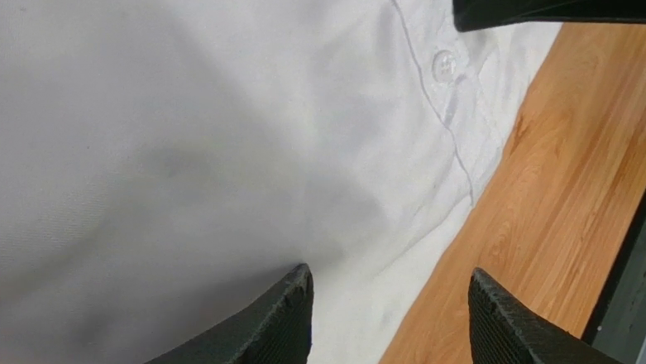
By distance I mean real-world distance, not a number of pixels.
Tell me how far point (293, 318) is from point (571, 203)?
0.295m

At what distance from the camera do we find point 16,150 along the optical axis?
12.2 cm

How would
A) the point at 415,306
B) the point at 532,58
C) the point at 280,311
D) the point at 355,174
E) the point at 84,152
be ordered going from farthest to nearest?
1. the point at 532,58
2. the point at 415,306
3. the point at 355,174
4. the point at 84,152
5. the point at 280,311

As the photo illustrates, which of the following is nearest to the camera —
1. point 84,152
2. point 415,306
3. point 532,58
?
point 84,152

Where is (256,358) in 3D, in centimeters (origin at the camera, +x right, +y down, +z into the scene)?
(-1.1, 2.9, 8.8)

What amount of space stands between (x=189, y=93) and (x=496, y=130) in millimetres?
151

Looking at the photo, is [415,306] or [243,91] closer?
[243,91]

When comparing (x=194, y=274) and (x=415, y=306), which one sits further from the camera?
(x=415, y=306)

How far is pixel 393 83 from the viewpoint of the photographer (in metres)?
0.181

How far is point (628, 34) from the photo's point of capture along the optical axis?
38.2 centimetres

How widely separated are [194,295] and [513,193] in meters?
0.200

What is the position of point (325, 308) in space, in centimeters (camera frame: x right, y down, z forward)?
(0.1, 4.6, 19.2)

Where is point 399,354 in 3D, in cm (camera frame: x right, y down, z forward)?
(3.6, 8.0, 24.2)

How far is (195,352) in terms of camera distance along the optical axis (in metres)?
0.088

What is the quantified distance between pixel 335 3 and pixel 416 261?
11.2 cm

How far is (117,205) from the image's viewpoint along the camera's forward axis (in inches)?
5.43

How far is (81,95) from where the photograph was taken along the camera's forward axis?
12.8 cm

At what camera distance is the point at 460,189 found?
0.733 feet

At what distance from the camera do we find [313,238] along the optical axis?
0.178 m

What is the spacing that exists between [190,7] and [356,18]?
0.052 metres

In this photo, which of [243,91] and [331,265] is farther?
[331,265]

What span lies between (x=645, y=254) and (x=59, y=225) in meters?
0.503

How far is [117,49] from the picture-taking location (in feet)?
0.428
